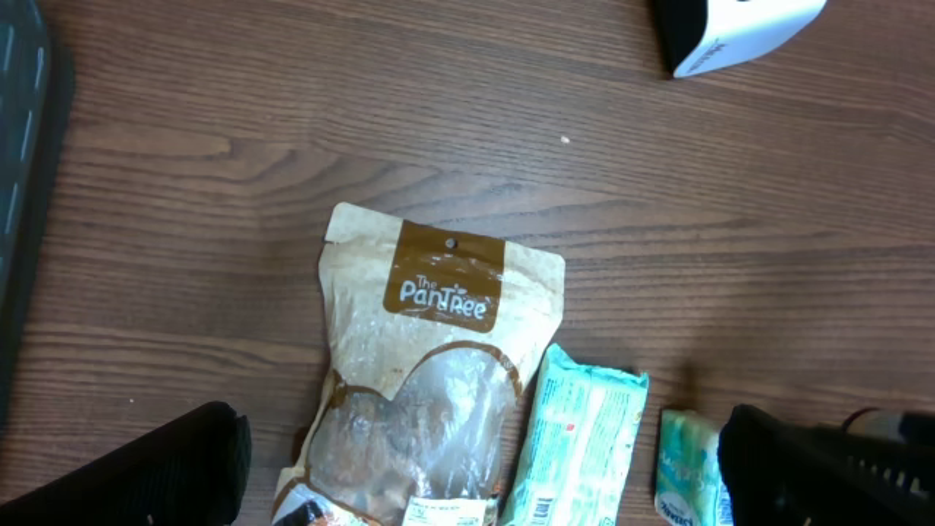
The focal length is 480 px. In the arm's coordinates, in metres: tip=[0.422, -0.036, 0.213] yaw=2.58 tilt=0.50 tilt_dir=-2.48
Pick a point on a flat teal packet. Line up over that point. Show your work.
Flat teal packet: at (580, 430)
Spot straight below the gripper: (408, 324)
Gap right in the image ≈ 0.112 m
Gap up in the image ≈ -0.070 m
Image right, in the arm's axes = (cos(yaw), sin(yaw)) = (cos(2.58), sin(2.58)) = (-0.846, 0.533)
Image up, in the arm's axes = (-sin(yaw), cos(yaw)) = (-0.533, -0.846)
Move = gap right × image right + gap up × image up = 0.112 × (-0.846, 0.533) + (-0.070) × (-0.533, -0.846) = (-0.057, 0.119) m
New position = tip + move = (0.422, -0.036) + (-0.057, 0.119) = (0.365, 0.083) m
Length of the move = √((-0.057)² + 0.119²) = 0.132 m
Lined up already (within 0.02 m)? 0.132 ≥ 0.02, so no
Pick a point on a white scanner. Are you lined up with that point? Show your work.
White scanner: at (731, 29)
Spot straight below the gripper: (408, 324)
Gap right in the image ≈ 0.192 m
Gap up in the image ≈ 0.182 m
Image right, in the arm's axes = (cos(yaw), sin(yaw)) = (cos(2.58), sin(2.58)) = (-0.846, 0.533)
Image up, in the arm's axes = (-sin(yaw), cos(yaw)) = (-0.533, -0.846)
Move = gap right × image right + gap up × image up = 0.192 × (-0.846, 0.533) + 0.182 × (-0.533, -0.846) = (-0.259, -0.052) m
New position = tip + move = (0.422, -0.036) + (-0.259, -0.052) = (0.163, -0.088) m
Length of the move = √((-0.259)² + (-0.052)²) = 0.264 m
Lined up (within 0.02 m)? 0.264 ≥ 0.02, so no
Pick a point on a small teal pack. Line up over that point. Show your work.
Small teal pack: at (687, 466)
Spot straight below the gripper: (408, 324)
Gap right in the image ≈ 0.183 m
Gap up in the image ≈ -0.095 m
Image right, in the arm's axes = (cos(yaw), sin(yaw)) = (cos(2.58), sin(2.58)) = (-0.846, 0.533)
Image up, in the arm's axes = (-sin(yaw), cos(yaw)) = (-0.533, -0.846)
Move = gap right × image right + gap up × image up = 0.183 × (-0.846, 0.533) + (-0.095) × (-0.533, -0.846) = (-0.104, 0.178) m
New position = tip + move = (0.422, -0.036) + (-0.104, 0.178) = (0.318, 0.142) m
Length of the move = √((-0.104)² + 0.178²) = 0.206 m
Lined up already (within 0.02 m)? 0.206 ≥ 0.02, so no
